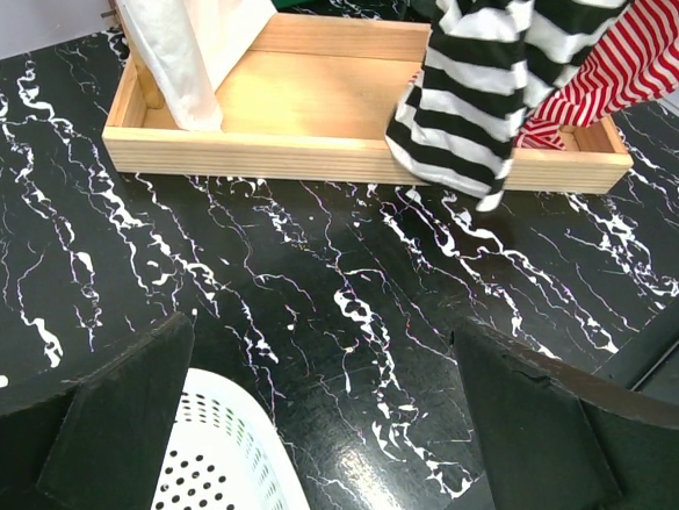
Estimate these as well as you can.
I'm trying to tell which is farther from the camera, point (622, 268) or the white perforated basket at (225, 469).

Point (622, 268)

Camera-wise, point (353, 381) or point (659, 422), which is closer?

Point (659, 422)

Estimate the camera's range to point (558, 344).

0.437 metres

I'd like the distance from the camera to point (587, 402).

0.077 metres

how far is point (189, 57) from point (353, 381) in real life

0.326 metres

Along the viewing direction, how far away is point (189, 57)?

0.409 metres

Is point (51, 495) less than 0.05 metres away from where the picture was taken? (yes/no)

No

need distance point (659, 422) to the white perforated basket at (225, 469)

0.341 metres

